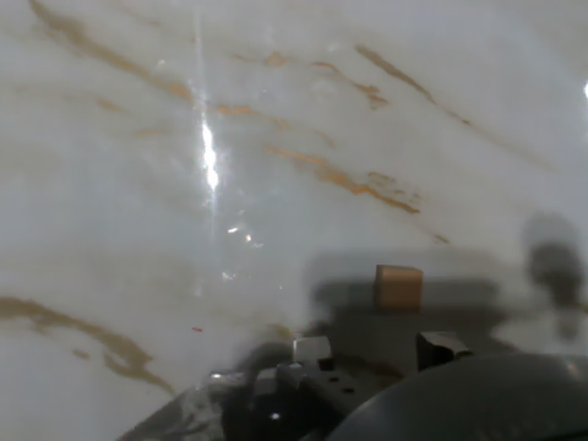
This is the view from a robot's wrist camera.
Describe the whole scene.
A small tan block sits on a glossy, pale marble-patterned surface with brown and gold veins. Dark gripper parts are visible along the bottom edge, and shadows fall around the block. Bright reflections of light show on the shiny surface.

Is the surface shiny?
Yes, it has bright reflections of light on it.

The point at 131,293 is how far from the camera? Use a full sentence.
The distance from the camera to the point at 131,293 is 11.3 inches.

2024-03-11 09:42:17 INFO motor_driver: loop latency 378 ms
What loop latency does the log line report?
The log line reports a loop latency of 378 ms.

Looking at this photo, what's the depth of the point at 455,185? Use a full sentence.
From where the picture was taken, the point at 455,185 is about 11.6 inches away.

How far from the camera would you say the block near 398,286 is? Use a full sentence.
The picture puts the block near 398,286 at a depth of 10.8 inches.

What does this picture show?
It shows a gripper close to a small tan block on a shiny marble-patterned surface.

